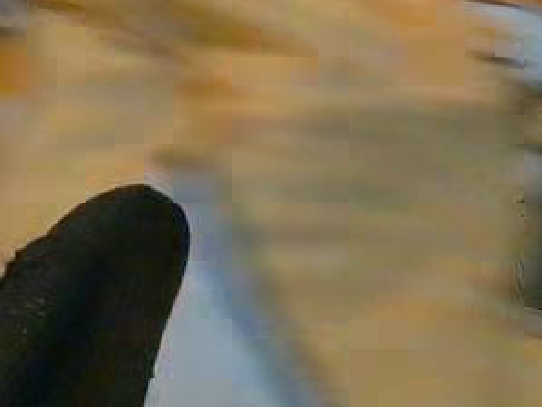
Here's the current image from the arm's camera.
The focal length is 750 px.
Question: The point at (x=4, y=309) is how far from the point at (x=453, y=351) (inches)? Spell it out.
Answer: Six inches

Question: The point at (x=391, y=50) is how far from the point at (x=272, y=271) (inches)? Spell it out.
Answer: Four inches

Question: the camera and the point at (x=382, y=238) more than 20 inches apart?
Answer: No

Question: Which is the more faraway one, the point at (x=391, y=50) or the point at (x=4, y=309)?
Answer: The point at (x=391, y=50)

